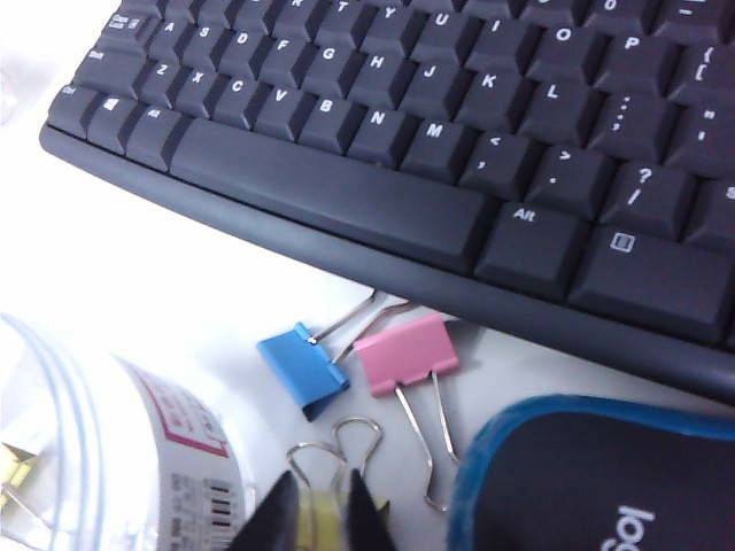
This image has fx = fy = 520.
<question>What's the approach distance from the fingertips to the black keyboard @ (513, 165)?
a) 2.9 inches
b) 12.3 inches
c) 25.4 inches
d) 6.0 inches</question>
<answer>a</answer>
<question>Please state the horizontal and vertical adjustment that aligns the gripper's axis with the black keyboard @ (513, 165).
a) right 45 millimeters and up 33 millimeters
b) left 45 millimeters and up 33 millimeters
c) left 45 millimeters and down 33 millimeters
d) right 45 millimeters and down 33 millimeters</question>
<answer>a</answer>
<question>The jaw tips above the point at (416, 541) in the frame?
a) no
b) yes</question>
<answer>b</answer>
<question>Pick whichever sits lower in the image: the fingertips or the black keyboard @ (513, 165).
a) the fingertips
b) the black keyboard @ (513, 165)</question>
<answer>a</answer>
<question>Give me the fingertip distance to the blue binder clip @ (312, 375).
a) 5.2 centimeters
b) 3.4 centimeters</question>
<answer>a</answer>
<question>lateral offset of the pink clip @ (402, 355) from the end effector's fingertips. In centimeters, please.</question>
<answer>Right 1.6 centimeters.</answer>
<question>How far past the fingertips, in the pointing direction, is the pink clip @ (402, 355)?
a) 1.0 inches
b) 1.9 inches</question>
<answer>b</answer>
